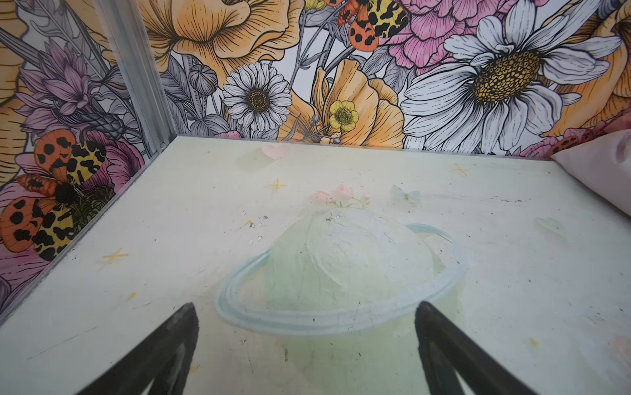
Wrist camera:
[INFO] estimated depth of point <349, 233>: 27.1 centimeters.
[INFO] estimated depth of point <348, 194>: 32.7 centimeters.
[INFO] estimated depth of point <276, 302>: 20.5 centimeters.
